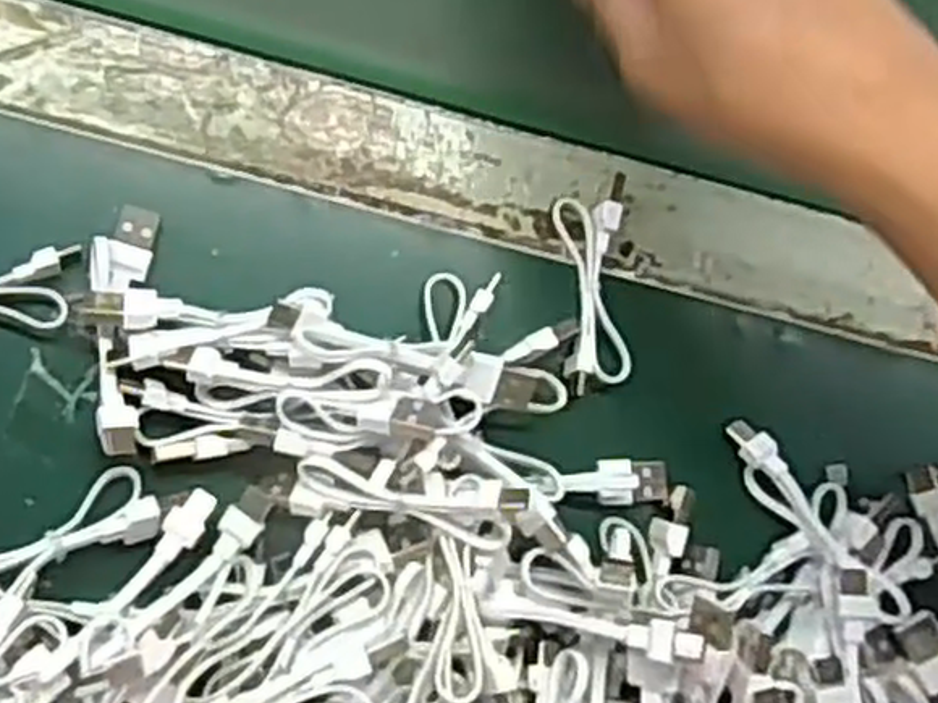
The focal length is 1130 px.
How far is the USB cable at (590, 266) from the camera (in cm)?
37.5
